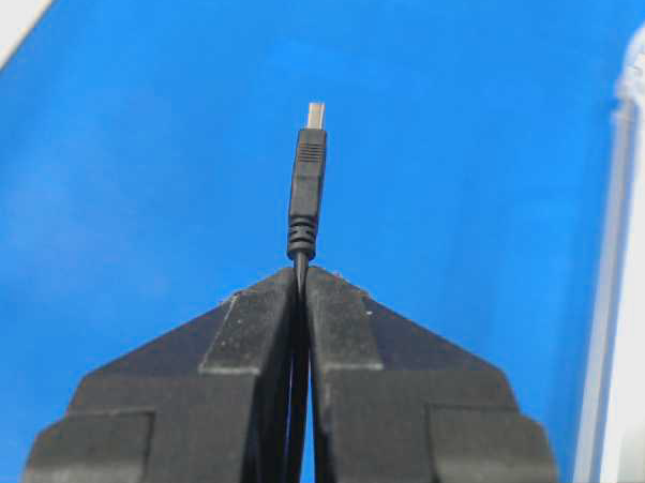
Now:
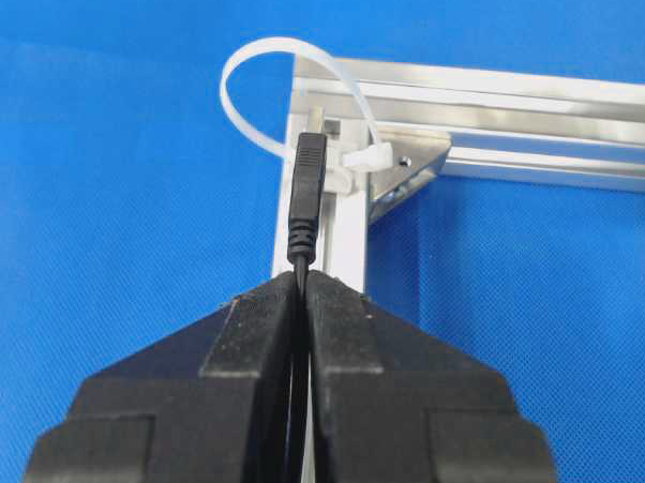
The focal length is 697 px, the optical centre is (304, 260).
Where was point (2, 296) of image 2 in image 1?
[375, 168]
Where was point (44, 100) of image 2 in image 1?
[407, 23]
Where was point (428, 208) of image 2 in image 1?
out of view
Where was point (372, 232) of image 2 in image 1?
out of view
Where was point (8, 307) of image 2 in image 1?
[380, 178]
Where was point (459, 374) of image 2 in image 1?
on the gripper
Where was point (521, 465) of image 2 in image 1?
on the gripper
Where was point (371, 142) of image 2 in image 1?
out of view
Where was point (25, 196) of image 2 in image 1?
[392, 95]
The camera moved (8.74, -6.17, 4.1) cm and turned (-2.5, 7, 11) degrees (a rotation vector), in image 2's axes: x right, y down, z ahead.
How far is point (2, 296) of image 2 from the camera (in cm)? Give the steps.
Match in image 1: (375, 168)
Lens distortion: small
Without the rotation = (375, 168) rotated by (2.5, -7, -11) degrees = (268, 134)
Shift in x = 268 − 2 = 266 px
Pixels from centre = 268 − 304 = -36 px
Depth = (focal length × move right − pixels from centre × move ahead) / shift = (697 × 8.74 − (-36) × 4.1) / 266 = (6091.78 − (-147.6)) / 266 = 6239.38 / 266 = 23.5 cm
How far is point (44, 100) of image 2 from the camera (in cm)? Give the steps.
Match in image 1: (407, 23)
Lens distortion: small
Without the rotation = (407, 23) rotated by (2.5, -7, -11) degrees = (272, -17)
Shift in x = 272 − 44 = 228 px
Pixels from centre = 272 − 304 = -32 px
Depth = (focal length × move right − pixels from centre × move ahead) / shift = (697 × 8.74 − (-32) × 4.1) / 228 = (6091.78 − (-131.2)) / 228 = 6222.98 / 228 = 27.3 cm
